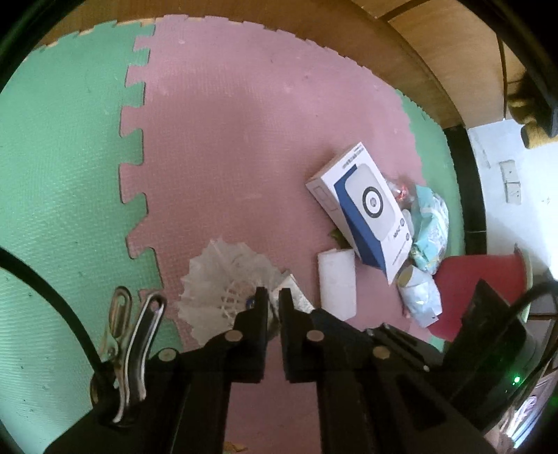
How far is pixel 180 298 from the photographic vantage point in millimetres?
154

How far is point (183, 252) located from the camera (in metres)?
0.158

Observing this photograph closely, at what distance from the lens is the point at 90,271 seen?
0.392ft

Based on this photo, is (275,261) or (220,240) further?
(275,261)

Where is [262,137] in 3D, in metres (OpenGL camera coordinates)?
(-0.007, 0.099, -0.193)

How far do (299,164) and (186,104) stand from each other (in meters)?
0.129

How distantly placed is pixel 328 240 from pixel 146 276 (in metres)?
0.182

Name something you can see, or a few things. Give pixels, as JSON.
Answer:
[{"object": "white shuttlecock", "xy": [226, 279]}, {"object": "red bin", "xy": [468, 273]}]

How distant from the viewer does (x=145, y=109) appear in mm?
139

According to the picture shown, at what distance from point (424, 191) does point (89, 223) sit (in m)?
0.436

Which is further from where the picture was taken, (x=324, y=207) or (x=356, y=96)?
(x=356, y=96)

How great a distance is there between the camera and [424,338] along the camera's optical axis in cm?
39.1

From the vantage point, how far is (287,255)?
20.2 centimetres

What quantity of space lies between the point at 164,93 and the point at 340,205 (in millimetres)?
198

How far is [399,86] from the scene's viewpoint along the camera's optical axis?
37.1 centimetres

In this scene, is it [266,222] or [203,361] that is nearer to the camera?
[203,361]

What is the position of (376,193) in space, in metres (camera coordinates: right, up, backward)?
(0.115, 0.048, -0.207)

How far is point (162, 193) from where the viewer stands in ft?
0.493
